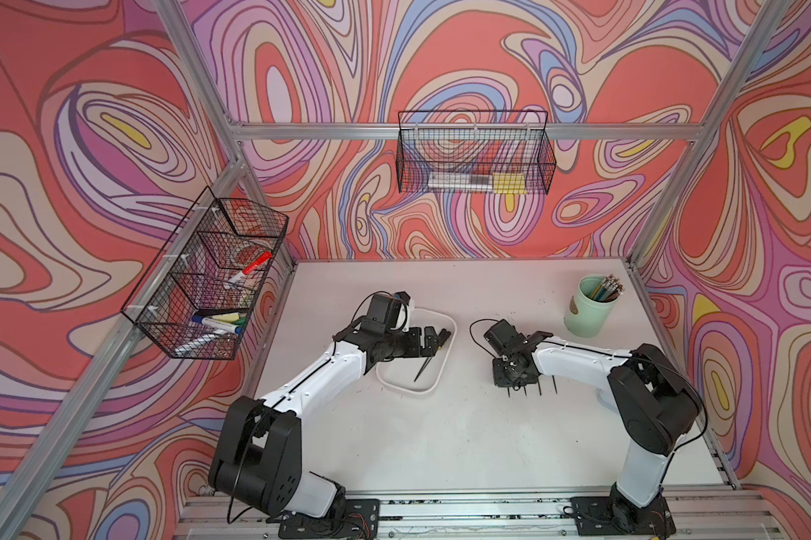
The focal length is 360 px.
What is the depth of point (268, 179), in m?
1.024
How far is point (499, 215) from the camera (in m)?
1.143
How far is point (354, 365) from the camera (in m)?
0.591
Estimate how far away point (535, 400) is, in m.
0.925
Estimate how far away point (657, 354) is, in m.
0.523
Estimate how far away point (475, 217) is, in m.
1.147
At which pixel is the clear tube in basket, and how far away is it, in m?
(476, 182), 0.834 m
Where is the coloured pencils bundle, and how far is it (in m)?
(609, 288), 0.916 m
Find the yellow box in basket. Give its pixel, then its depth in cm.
(501, 179), 92.6 cm
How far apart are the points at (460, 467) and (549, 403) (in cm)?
27.9
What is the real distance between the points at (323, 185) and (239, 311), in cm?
46.8
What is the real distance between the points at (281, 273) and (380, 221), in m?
0.397
